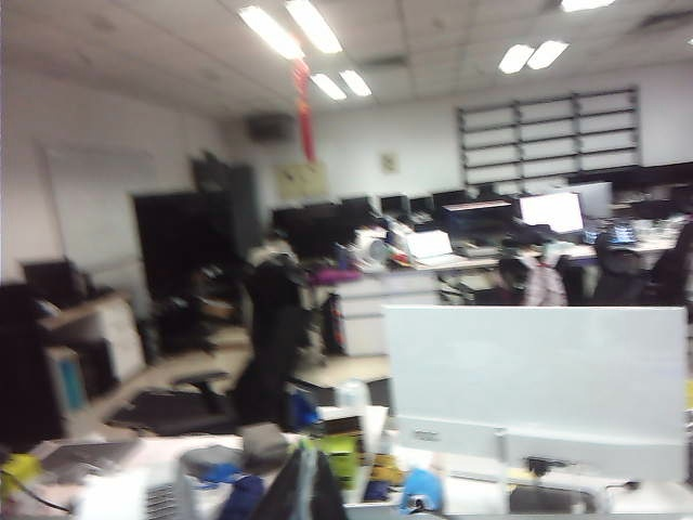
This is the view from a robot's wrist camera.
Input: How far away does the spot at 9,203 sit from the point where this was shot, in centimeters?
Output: About 373.7 centimeters.
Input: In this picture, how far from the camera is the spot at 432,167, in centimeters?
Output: 645.4 centimeters, roughly.
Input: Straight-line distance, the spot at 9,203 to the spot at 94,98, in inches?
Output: About 59.9 inches apart.
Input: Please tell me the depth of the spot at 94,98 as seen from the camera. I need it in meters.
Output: Approximately 4.750 meters.
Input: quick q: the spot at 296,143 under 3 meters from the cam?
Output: no
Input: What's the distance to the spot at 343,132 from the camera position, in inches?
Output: It's roughly 258.7 inches from the lens.
